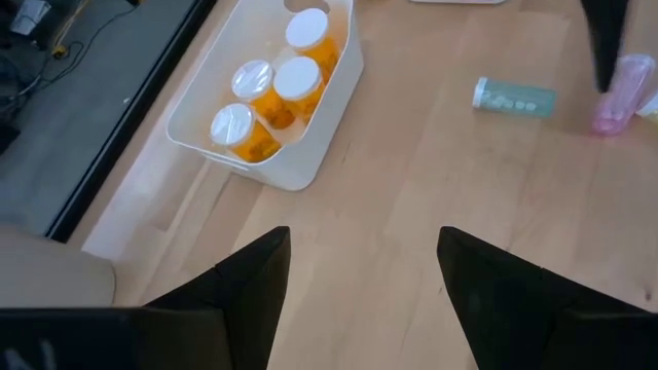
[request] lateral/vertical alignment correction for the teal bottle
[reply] Right by 15.1 cm, then up by 2.9 cm.
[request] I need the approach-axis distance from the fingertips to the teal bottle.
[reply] 20.9 cm.
